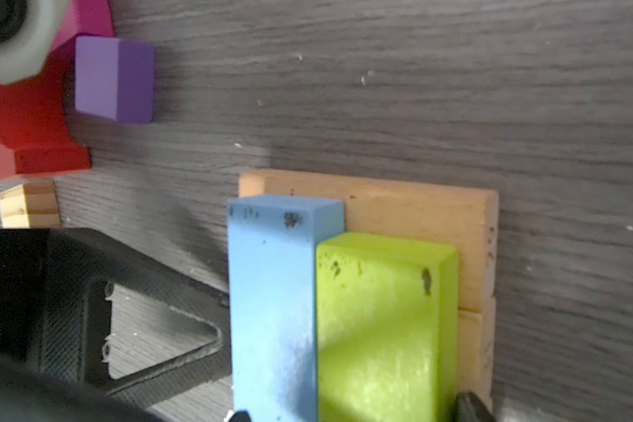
**Question:** If you had to point to where the red arch at [29, 132] is, would you point left or right of centre?
[a] right
[b] left
**Answer:** b

**Question:** Were the small tan cube at [29, 204] exchanged with an item placed at the very middle of the picture, in which direction, right or left, would the small tan cube at [29, 204] be carried?
[a] left
[b] right
**Answer:** b

**Question:** Discarding the one that sits higher in the picture, which of the lime block at [378, 363] or the small tan cube at [29, 204] is kept?
[a] the lime block
[b] the small tan cube
**Answer:** a

**Question:** Suppose the purple cube at [116, 79] gets towed away from the lime block at [378, 363]. Which side of the purple cube at [116, 79] is at the back, right or left?
[a] right
[b] left
**Answer:** a

**Question:** If you nudge a selection box from the small tan cube at [29, 204] to the blue block at [275, 313] on this image using arrow keys, do you press right or left?
[a] right
[b] left
**Answer:** a

**Question:** Rotating the picture 90 degrees counterclockwise, which would sit farther right, the purple cube at [116, 79] or the lime block at [378, 363]?
[a] the lime block
[b] the purple cube
**Answer:** a

